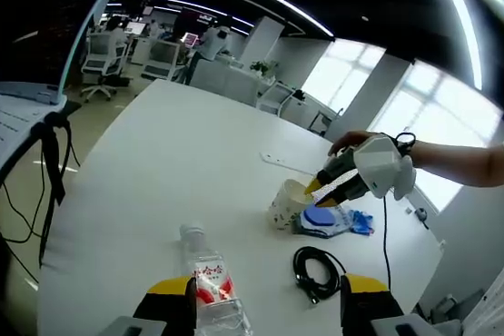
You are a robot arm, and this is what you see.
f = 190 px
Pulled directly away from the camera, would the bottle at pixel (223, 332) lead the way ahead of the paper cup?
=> no
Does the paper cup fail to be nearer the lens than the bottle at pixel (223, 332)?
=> yes
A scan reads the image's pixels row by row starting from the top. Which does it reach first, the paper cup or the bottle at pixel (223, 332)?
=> the paper cup
